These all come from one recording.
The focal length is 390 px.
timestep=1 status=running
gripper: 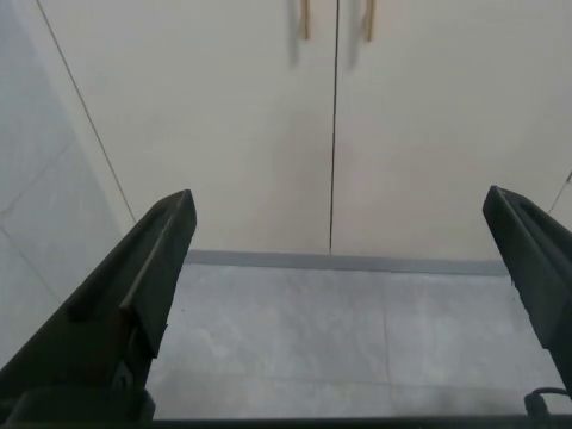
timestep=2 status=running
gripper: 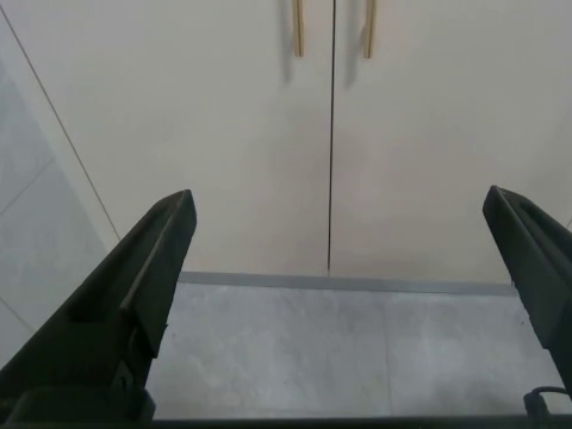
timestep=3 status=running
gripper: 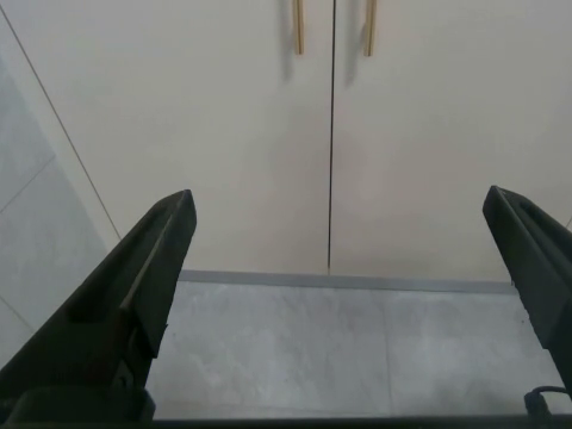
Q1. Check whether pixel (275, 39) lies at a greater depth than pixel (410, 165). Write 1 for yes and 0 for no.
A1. 0

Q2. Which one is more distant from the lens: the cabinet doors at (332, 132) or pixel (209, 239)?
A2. pixel (209, 239)

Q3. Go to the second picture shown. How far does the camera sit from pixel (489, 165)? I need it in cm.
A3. 57.0

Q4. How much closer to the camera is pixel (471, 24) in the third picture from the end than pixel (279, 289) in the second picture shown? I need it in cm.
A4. 41.5

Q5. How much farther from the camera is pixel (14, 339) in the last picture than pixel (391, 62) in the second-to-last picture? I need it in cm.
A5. 11.6

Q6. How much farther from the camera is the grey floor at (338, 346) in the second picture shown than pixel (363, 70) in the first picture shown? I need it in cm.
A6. 24.1

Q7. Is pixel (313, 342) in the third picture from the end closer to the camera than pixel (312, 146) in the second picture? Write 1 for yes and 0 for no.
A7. 0

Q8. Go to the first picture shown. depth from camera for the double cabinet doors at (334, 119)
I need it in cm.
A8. 61.9

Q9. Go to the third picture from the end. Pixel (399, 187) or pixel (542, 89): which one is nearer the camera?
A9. pixel (542, 89)

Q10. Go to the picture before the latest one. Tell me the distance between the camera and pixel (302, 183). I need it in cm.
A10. 63.3

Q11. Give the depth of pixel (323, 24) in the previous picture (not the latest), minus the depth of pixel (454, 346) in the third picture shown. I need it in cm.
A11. -31.6

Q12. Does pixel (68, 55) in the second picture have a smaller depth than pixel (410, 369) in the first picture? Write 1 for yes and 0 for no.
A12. 1

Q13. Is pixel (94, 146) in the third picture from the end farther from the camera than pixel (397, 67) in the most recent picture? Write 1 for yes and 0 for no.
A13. 1

